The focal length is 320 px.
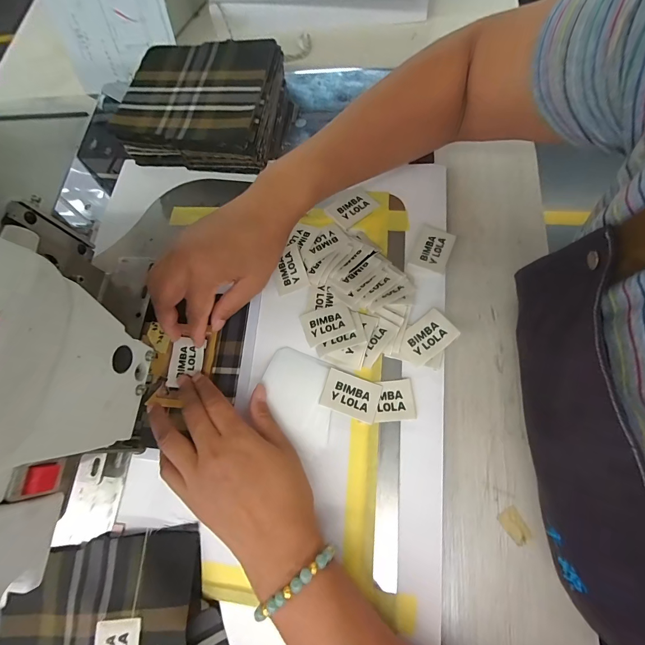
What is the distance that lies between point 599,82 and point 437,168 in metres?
0.165

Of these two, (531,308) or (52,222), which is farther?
(52,222)

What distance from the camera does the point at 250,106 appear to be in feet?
1.141

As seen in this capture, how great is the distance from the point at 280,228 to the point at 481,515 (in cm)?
28.9

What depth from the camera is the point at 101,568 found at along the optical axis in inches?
10.40

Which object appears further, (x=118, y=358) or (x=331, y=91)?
(x=331, y=91)

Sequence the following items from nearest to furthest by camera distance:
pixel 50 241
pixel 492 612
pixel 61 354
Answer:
pixel 61 354, pixel 492 612, pixel 50 241

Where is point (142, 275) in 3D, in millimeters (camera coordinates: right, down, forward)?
(-190, -49, 337)

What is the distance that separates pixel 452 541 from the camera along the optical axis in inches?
10.01

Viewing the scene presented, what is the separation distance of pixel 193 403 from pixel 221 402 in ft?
0.078

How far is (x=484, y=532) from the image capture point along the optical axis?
0.843 feet

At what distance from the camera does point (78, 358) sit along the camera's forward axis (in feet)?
0.573

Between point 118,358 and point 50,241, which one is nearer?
point 118,358

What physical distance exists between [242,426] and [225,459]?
27 millimetres

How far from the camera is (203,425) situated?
0.827ft

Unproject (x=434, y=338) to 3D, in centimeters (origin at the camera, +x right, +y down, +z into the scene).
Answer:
(10.0, 1.4, 28.7)

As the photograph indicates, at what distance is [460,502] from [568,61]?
327 mm

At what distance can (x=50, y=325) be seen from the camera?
154mm

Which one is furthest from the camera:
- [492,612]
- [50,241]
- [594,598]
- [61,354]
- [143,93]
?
[143,93]

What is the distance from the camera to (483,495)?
26.7 centimetres

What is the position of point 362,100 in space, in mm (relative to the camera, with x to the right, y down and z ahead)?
(34, -191, 275)

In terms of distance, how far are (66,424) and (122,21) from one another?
0.525 metres

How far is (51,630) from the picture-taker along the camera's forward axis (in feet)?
0.837
